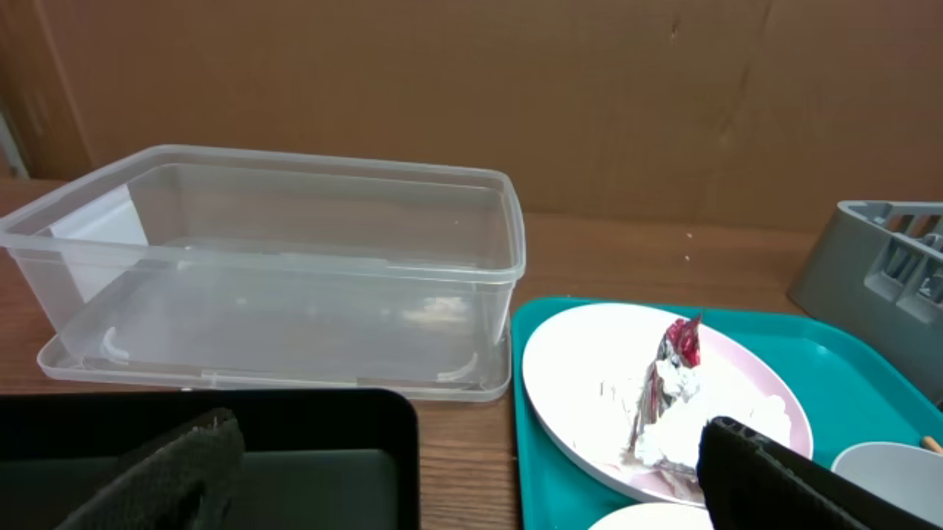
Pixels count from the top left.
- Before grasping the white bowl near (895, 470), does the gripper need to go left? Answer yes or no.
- no
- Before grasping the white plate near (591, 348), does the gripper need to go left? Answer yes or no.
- no
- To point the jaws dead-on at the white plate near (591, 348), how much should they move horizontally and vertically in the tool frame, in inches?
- right: 4 inches / down: 6 inches
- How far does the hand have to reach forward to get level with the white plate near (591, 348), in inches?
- about 9 inches
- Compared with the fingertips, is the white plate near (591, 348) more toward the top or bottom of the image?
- top
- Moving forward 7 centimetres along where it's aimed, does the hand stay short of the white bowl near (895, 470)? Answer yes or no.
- yes
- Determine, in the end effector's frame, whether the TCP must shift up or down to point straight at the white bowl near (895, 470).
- down
